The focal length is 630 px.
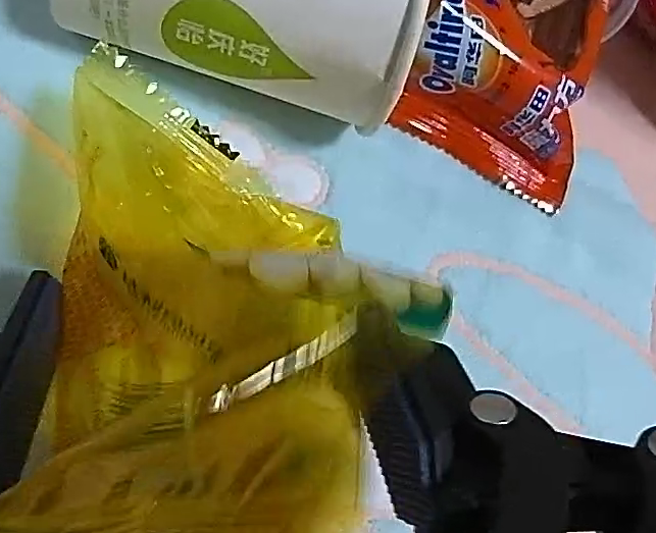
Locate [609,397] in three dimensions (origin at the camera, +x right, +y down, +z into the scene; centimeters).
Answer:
(8.3, 4.2, 17.0)

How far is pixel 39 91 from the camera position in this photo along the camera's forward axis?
0.144m

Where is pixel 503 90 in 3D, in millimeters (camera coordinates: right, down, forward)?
(48, -45, 160)

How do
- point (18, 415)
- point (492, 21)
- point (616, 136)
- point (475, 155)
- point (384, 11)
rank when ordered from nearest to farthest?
1. point (18, 415)
2. point (384, 11)
3. point (492, 21)
4. point (475, 155)
5. point (616, 136)

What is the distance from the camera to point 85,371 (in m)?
0.109

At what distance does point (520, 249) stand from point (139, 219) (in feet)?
0.370

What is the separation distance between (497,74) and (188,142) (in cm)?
8.9

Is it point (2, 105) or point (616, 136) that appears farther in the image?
point (616, 136)

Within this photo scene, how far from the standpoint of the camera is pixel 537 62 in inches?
6.29

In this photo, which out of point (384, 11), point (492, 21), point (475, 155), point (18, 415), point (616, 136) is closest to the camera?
point (18, 415)

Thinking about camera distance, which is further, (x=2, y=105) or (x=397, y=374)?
(x=2, y=105)

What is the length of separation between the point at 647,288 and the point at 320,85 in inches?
5.18

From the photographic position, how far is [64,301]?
0.364ft

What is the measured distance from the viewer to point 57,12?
0.131m

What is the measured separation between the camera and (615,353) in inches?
6.95

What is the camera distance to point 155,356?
107mm

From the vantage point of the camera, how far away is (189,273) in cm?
10.7

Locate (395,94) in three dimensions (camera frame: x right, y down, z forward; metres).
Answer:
(0.015, -0.036, 0.132)

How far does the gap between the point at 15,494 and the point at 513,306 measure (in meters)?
0.133

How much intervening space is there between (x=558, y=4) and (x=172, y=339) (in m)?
0.142

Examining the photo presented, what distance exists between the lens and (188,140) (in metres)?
0.113

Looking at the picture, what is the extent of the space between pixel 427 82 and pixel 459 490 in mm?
118

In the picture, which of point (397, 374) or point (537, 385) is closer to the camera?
point (397, 374)
